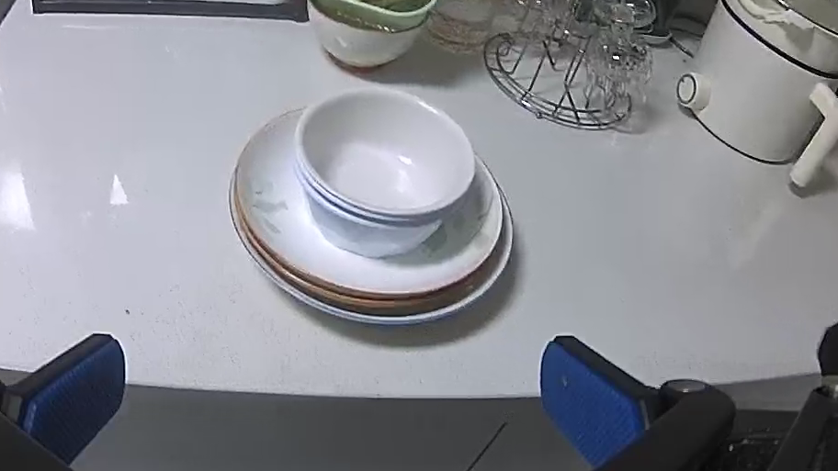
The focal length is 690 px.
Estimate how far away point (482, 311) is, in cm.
47.4
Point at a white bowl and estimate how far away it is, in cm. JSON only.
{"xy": [358, 48], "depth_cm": 62.2}
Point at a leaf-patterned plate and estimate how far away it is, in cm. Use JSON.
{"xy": [266, 189], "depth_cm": 48.7}
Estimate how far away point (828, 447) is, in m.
0.076
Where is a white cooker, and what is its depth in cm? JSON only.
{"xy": [776, 48], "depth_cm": 58.7}
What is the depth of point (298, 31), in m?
0.702
